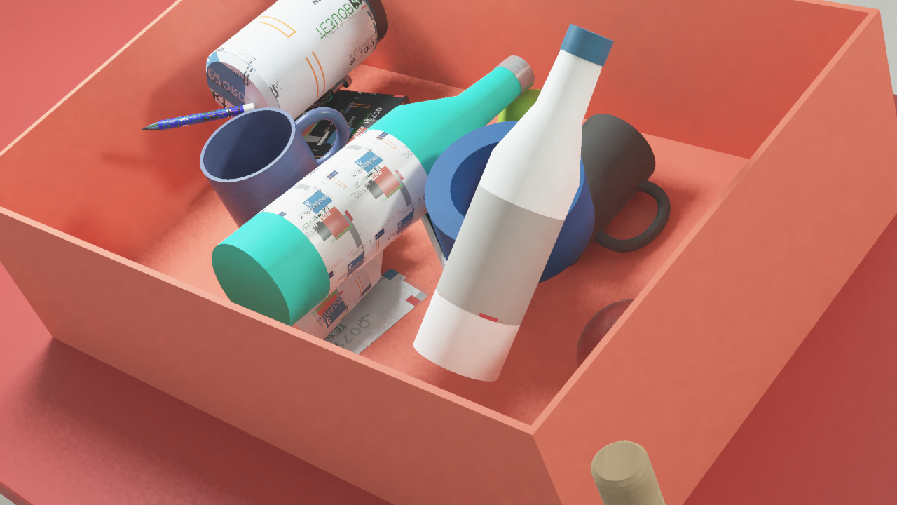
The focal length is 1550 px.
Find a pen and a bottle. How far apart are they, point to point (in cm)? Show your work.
Pen: pixel (200, 118), depth ≈ 130.1 cm
Bottle: pixel (514, 220), depth ≈ 97.4 cm
Gap across the image ≈ 26.6 cm
Depth gap = 130.1 - 97.4 = 32.7 cm
Straight-line distance = √(gap across the image² + depth gap²) = √(26.6² + 32.7²) = 42.2 cm
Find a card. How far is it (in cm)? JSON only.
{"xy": [377, 312], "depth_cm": 123.0}
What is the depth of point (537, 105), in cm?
98.3
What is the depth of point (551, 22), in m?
1.267
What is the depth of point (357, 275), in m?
1.212
